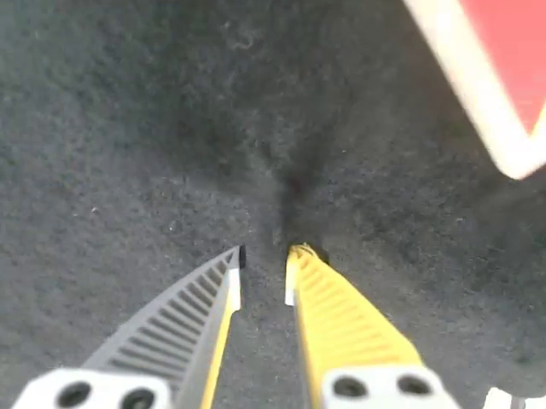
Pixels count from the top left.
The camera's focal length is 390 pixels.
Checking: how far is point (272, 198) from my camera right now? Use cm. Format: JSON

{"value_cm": 14}

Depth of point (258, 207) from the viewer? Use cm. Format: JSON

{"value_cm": 14}

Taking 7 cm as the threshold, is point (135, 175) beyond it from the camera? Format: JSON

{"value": true}

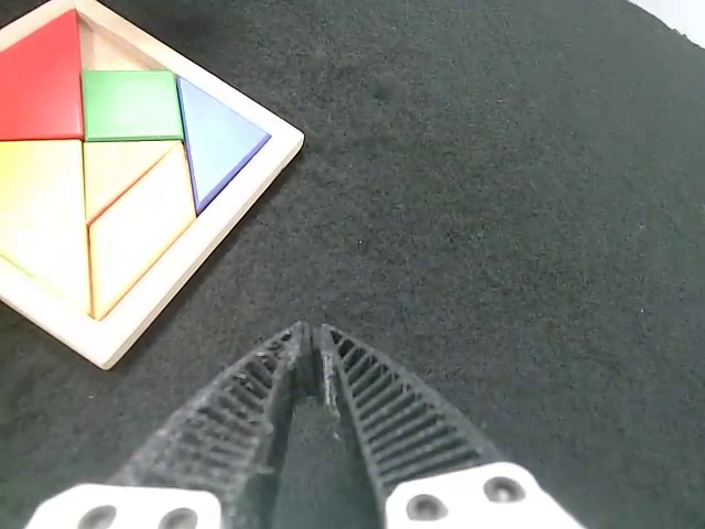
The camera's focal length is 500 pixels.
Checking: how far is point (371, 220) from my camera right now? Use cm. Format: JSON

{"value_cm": 21}

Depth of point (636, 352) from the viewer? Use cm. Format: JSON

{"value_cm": 22}

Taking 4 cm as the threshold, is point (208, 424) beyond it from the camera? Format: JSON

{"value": true}

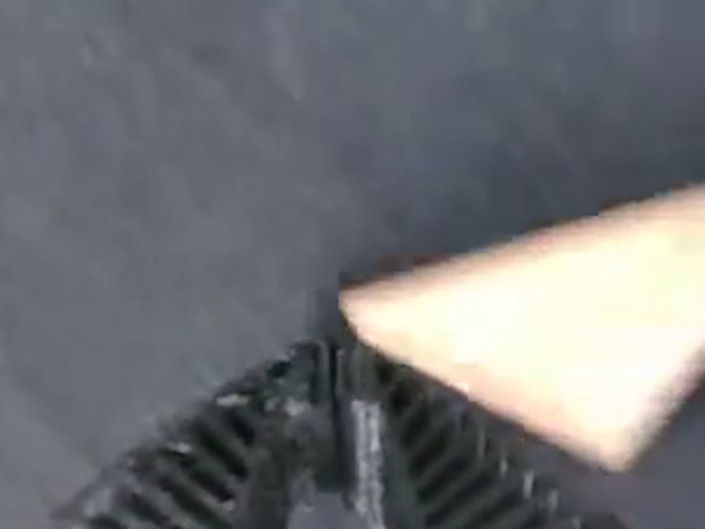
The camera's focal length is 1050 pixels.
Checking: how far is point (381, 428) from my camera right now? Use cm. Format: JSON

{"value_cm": 11}

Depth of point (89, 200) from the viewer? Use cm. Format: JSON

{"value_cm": 11}

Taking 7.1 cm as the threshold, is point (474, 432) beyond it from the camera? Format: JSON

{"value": true}

